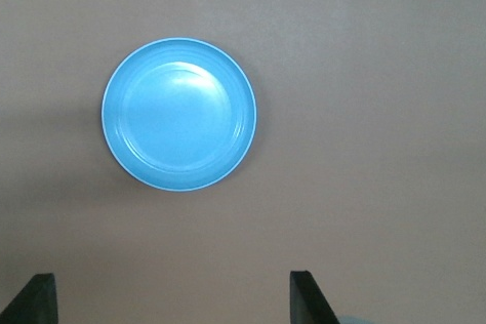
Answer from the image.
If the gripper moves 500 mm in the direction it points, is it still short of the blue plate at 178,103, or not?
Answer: Nope.
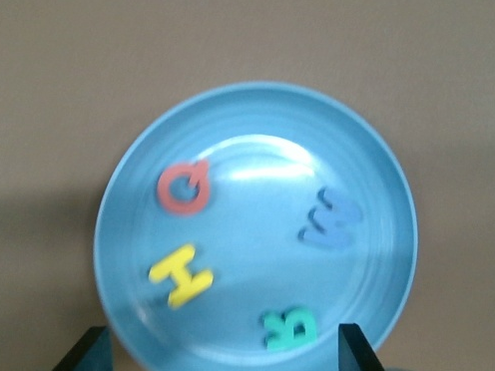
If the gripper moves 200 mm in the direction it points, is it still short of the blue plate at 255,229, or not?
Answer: Nope.
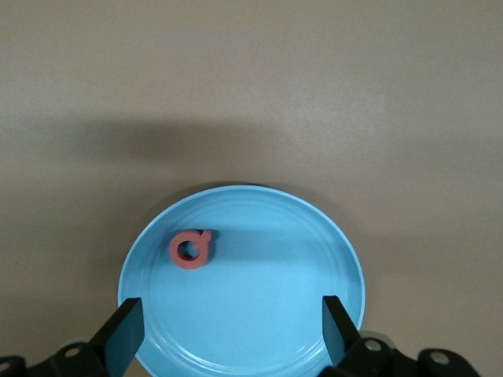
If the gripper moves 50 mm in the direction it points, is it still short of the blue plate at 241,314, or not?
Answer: Yep.
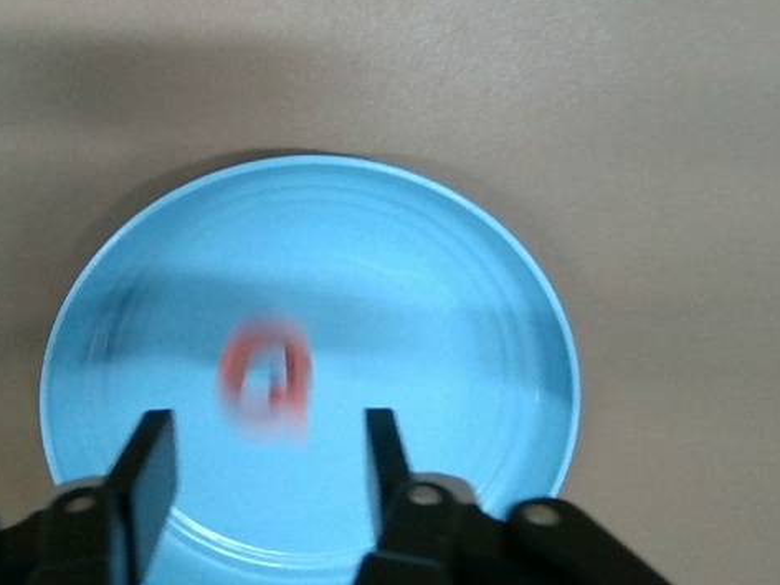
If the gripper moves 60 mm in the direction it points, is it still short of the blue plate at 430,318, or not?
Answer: Yep.
